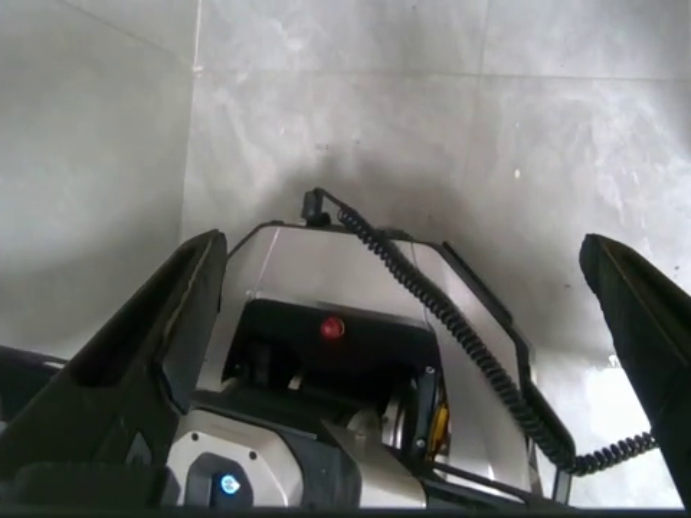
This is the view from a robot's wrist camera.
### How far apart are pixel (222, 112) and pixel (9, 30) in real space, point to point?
346 millimeters.

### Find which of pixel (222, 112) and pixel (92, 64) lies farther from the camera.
Pixel (222, 112).

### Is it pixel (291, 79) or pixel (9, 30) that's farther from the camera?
Pixel (291, 79).

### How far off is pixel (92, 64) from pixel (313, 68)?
347 millimeters.

